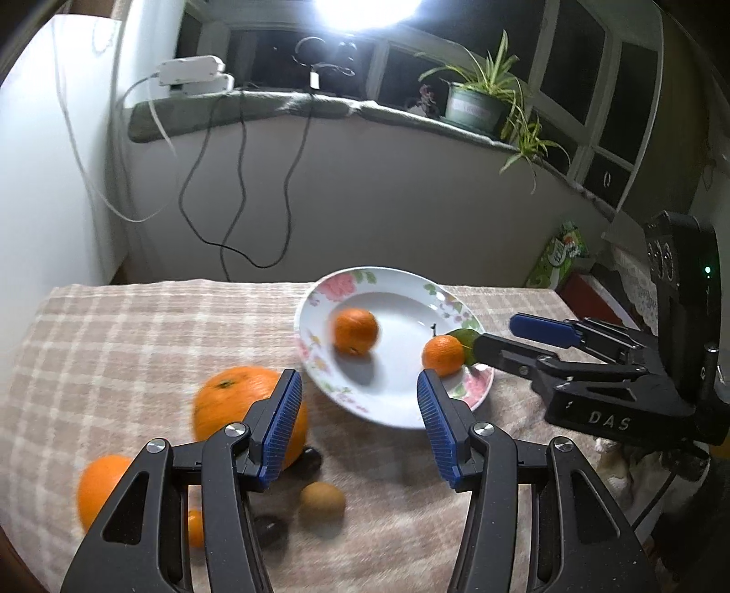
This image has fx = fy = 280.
In this image, the depth of the spot at pixel (213, 341) is roughly 23 cm.
The depth of the spot at pixel (368, 527) is 14 cm.
Checking the spot at pixel (587, 427) against the spot at pixel (197, 429), the farther from the camera turns out to be the spot at pixel (197, 429).
From the lens, the spot at pixel (494, 151) is about 52 cm away.
The distance between the lens and the spot at pixel (391, 520) is 15 cm.
The camera is separated from the spot at pixel (343, 136) by 45 cm.
In the real scene, the spot at pixel (587, 427) and the spot at pixel (368, 527) are separated by 14 cm, point to point.
